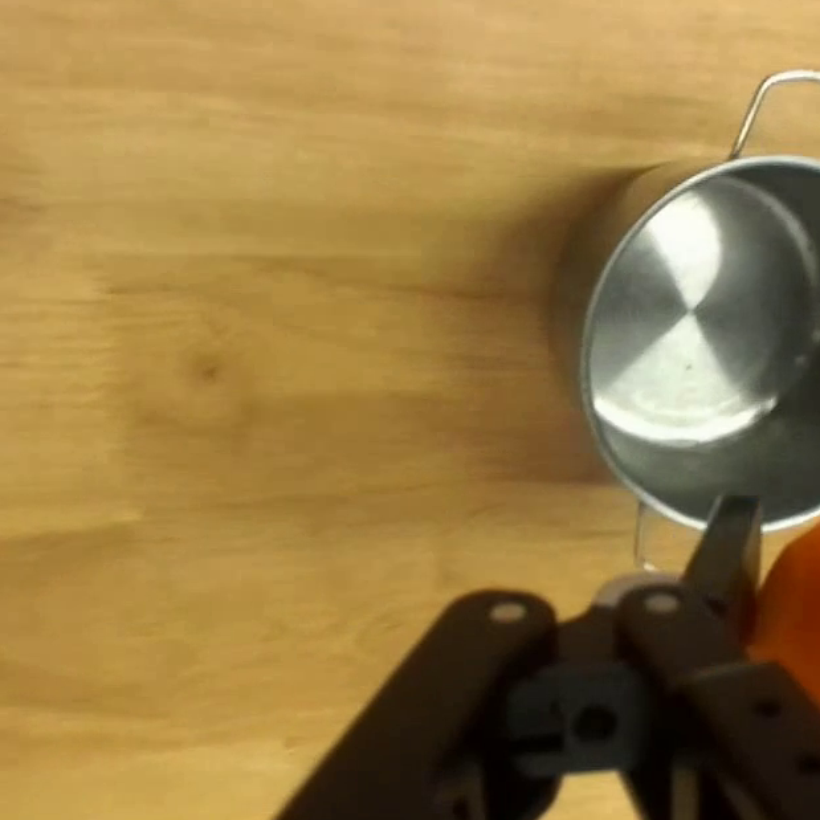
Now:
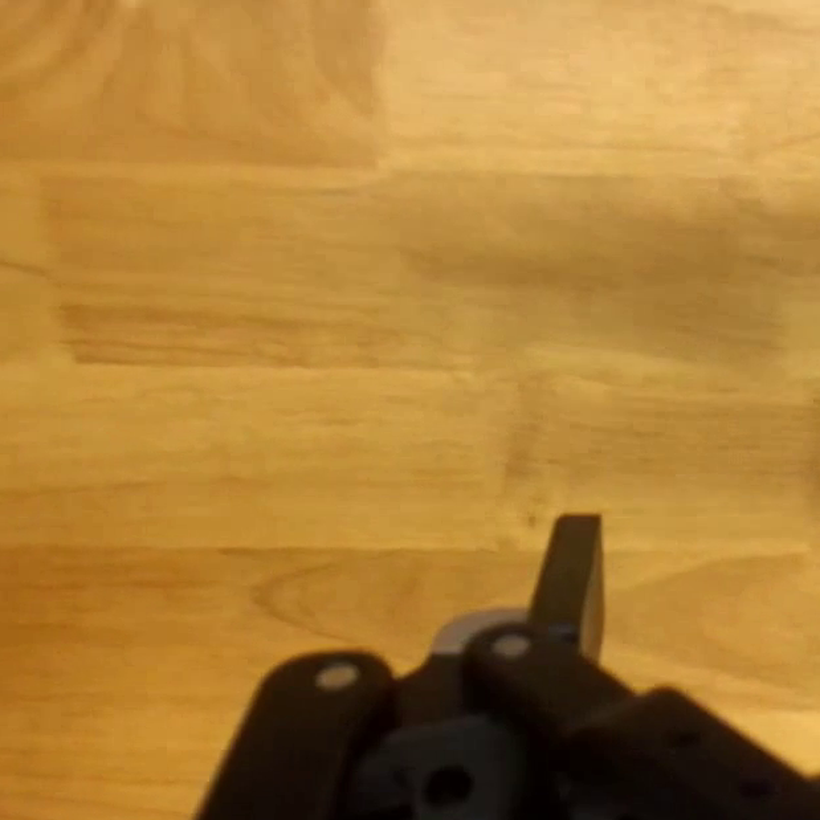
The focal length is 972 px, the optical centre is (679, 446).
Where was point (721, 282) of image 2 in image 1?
out of view
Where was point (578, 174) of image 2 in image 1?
out of view
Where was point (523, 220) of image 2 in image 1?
out of view
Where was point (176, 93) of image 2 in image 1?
out of view
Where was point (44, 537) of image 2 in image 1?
out of view
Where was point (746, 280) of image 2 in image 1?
out of view
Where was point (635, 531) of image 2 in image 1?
out of view
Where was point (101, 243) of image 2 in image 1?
out of view
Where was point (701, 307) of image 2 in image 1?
out of view
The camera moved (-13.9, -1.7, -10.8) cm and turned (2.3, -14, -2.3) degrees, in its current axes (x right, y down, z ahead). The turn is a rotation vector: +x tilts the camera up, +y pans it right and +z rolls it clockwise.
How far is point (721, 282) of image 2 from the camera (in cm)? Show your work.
Match in image 1: out of view, so can't triangulate
Depth ~ 38.5 cm
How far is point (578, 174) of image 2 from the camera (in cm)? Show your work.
Match in image 1: out of view, so can't triangulate
Depth ~ 37.3 cm
